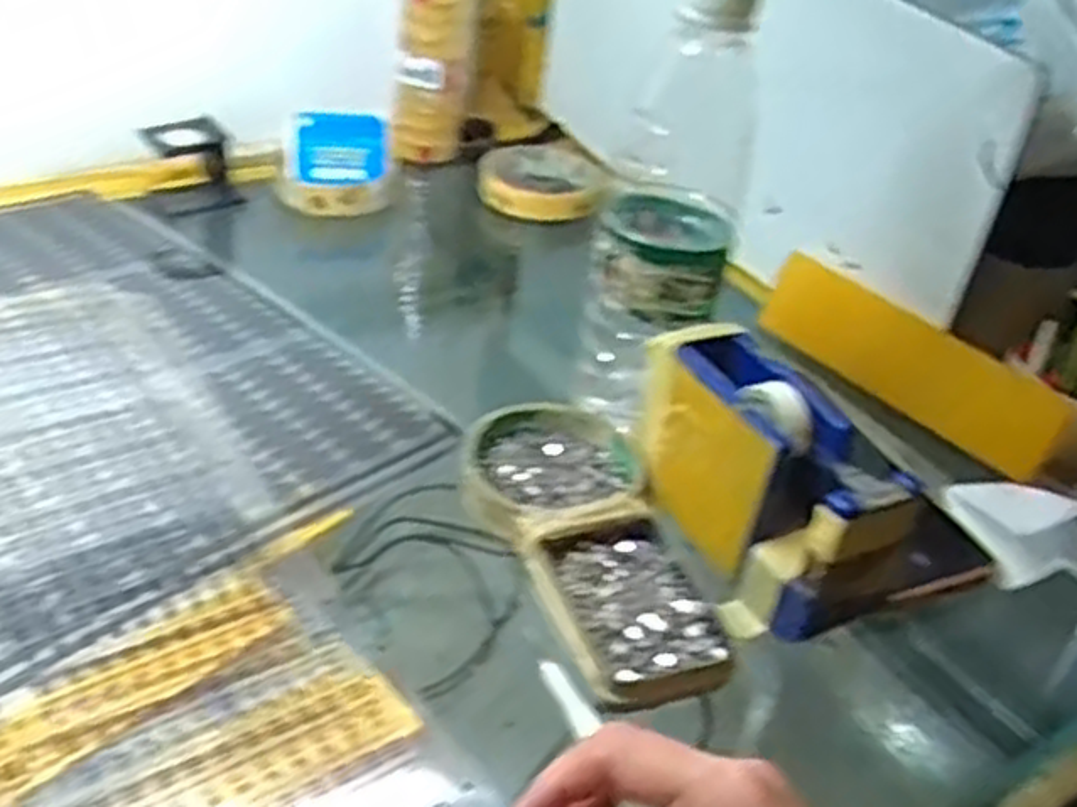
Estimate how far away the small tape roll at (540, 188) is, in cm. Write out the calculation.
Opposite edges: (476, 183), (603, 183)
Actual size ~ 9.1 cm
Size in pixels = 603 - 476 = 127 px
Focal length ~ 1090 px
Distance = focal length * actual size / size in pixels = 1090 * 9.1 / 127 = 78.1 cm
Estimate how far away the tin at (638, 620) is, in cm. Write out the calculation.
Opposite edges: (574, 517), (683, 698)
Actual size ~ 8.7 cm
Size in pixels = sqrt((683 - 574)**2 + (698 - 517)**2) = 211 px
Distance = focal length * actual size / size in pixels = 1090 * 8.7 / 211 = 44.9 cm
